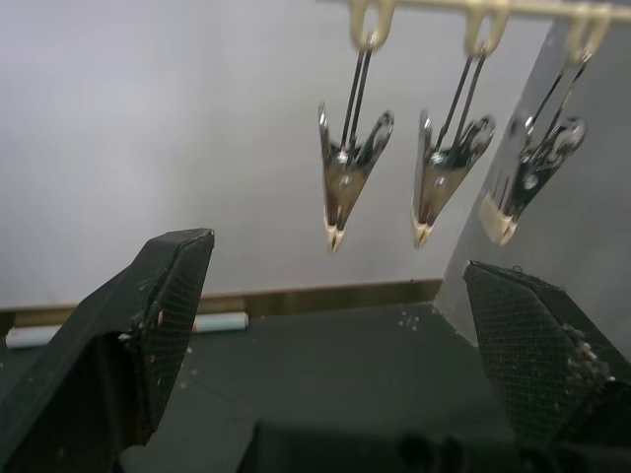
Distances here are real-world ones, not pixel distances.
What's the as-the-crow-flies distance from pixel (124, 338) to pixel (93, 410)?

0.013 meters.

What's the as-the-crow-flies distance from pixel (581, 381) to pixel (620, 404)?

0.006 meters.

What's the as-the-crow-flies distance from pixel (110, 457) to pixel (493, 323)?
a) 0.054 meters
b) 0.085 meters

b) 0.085 meters

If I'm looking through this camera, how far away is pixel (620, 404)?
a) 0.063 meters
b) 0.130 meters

a) 0.063 meters

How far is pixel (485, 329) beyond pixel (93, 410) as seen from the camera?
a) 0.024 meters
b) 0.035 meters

b) 0.035 meters

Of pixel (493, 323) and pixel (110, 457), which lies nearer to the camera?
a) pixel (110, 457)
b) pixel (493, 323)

a) pixel (110, 457)

